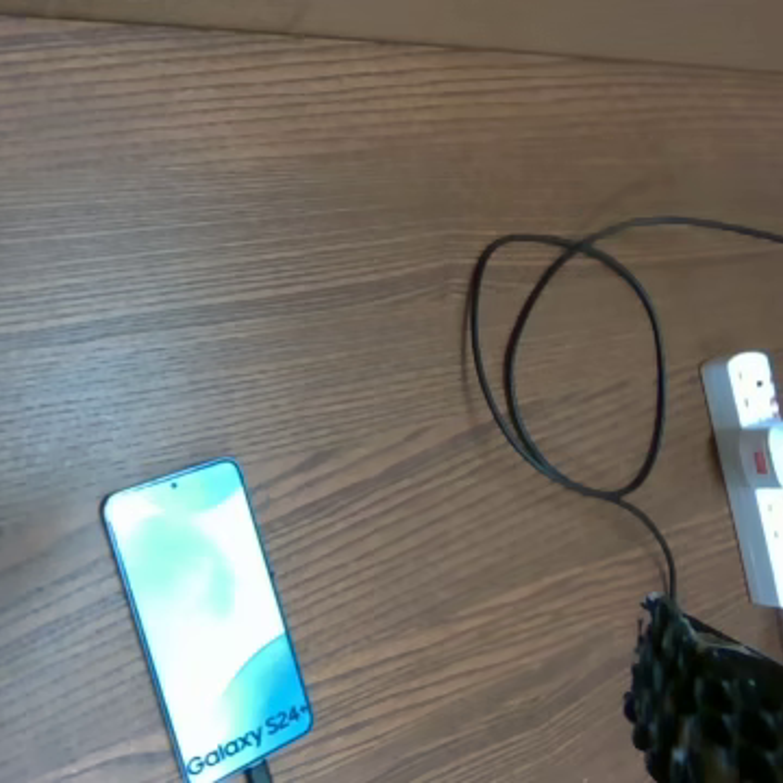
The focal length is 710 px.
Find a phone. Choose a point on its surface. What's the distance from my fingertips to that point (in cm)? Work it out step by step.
Where the fingertips would meet: pixel (299, 643), depth ~ 9.5 cm
Phone: pixel (181, 525), depth ~ 36.7 cm
Ahead = object depth - fingertip depth = 36.7 - 9.5 = 27.2 cm
Right of the fingertips ~ -6.4 cm
Down from the fingertips ~ 3.5 cm
Straight-line distance = sqrt(ahead**2 + right**2 + down**2) = sqrt(27.2**2 + (-6.4)**2 + 3.5**2) = 28.2 cm
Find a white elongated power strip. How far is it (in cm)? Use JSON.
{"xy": [742, 399], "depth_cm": 56.3}
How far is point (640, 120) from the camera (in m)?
0.586
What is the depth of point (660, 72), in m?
0.605
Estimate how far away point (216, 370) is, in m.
0.395
